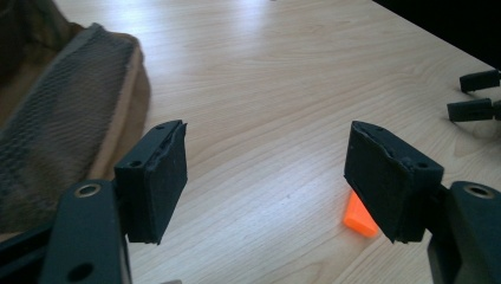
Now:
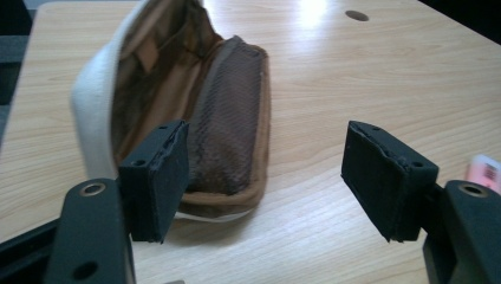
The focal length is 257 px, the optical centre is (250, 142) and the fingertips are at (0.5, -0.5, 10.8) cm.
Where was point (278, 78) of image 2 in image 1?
[165, 70]
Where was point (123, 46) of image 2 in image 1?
out of view
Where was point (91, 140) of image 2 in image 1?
out of view
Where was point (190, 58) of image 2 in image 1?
[49, 55]
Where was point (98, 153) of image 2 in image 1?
out of view
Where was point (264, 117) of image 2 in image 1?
[119, 120]
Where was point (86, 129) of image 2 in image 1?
out of view
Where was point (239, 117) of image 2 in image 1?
[77, 124]
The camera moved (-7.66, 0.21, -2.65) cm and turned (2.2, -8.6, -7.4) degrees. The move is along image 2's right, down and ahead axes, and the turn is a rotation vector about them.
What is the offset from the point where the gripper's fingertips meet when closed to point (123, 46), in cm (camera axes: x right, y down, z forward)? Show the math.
Match in image 1: out of view, so can't triangulate
Depth ≈ 13.8 cm
Right of the camera = (x − centre x) × depth ÷ focal length = (123 − 250) × 13.8 ÷ 257 = -6.8 cm
Down from the camera = (y − centre y) × depth ÷ focal length = (46 − 142) × 13.8 ÷ 257 = -5.2 cm
Offset = (right, down, depth) − fingertips = (-6.8, -5.2, 13.8) − (0.5, -0.5, 10.8) = (-7.3, -4.7, 3.0) cm
If I closed now, would that point be between the fingertips? no
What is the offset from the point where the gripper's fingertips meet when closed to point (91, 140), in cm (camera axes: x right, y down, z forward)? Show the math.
Match in image 1: out of view, so can't triangulate
Depth ≈ 12.9 cm
Right of the camera = (x − centre x) × depth ÷ focal length = (91 − 250) × 12.9 ÷ 257 = -8.0 cm
Down from the camera = (y − centre y) × depth ÷ focal length = (140 − 142) × 12.9 ÷ 257 = -0.1 cm
Offset = (right, down, depth) − fingertips = (-8.0, -0.1, 12.9) − (0.5, -0.5, 10.8) = (-8.5, 0.4, 2.1) cm
If I closed now, would that point be between the fingertips? no
